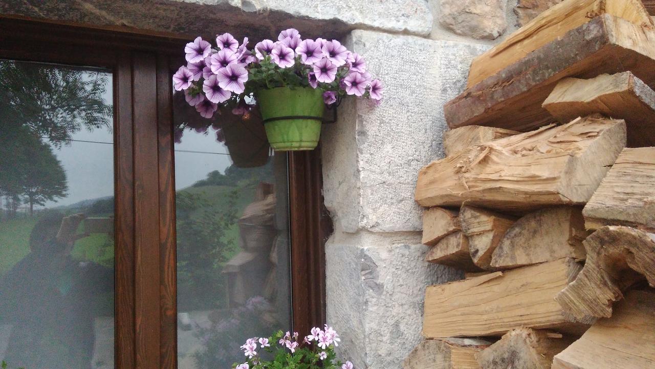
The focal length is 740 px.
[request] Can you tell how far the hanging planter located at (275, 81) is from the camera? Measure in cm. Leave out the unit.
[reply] 166
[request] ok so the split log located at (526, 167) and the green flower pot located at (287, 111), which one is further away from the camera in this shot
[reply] green flower pot
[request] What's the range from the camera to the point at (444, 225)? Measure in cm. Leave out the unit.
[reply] 161
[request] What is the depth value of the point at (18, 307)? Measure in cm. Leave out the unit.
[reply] 167
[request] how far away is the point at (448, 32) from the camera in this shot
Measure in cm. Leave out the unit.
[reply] 183
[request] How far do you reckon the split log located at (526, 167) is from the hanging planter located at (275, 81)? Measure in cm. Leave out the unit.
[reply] 59
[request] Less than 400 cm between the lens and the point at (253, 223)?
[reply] yes
